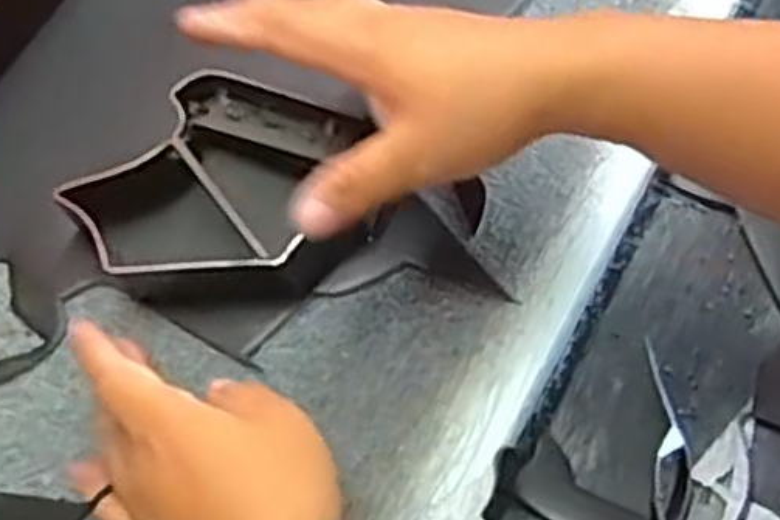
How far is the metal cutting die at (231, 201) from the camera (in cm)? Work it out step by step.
Edges: (79, 228), (370, 228)
True size ≈ 13.7 cm
Apparent size = 370 - 79 = 291 px
Focal length ≈ 1010 px
Distance = focal length * true size / apparent size = 1010 * 13.7 / 291 = 47.5 cm
